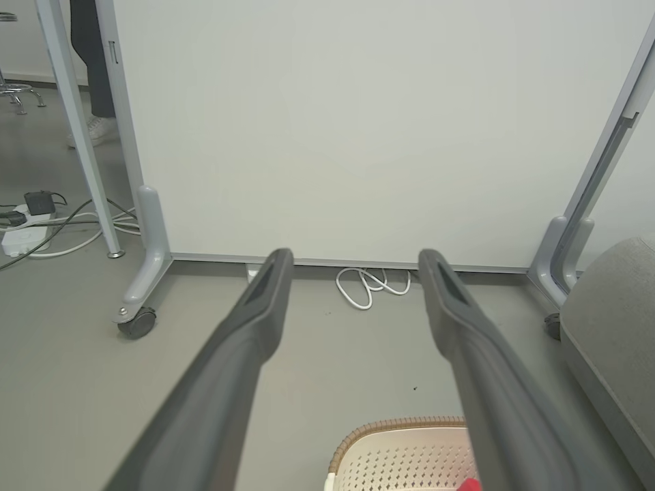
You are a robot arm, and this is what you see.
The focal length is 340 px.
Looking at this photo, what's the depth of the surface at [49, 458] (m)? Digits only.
0.505

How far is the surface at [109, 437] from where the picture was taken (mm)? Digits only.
534

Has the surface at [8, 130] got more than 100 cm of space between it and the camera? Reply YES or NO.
YES

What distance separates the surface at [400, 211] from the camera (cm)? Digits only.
74.7

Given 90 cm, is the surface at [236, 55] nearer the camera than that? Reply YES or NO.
YES

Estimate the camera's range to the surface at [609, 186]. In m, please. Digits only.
0.705

